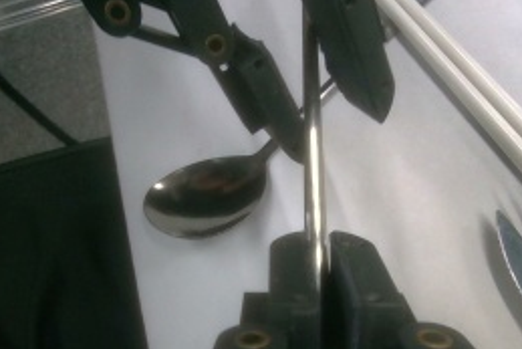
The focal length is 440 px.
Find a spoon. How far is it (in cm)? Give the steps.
Position in the image: (206, 194)
Opposite edges: (148, 217), (266, 177)
Apparent size = √((266 − 148)² + (217 − 177)²) = 125 px
Real size ≈ 4.8 cm
Distance from the camera = focal length × real size ÷ apparent size = 440 × 4.8 ÷ 125 = 16.9 cm
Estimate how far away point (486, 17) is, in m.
0.194
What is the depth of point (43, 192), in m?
0.291
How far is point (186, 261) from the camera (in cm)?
16.7
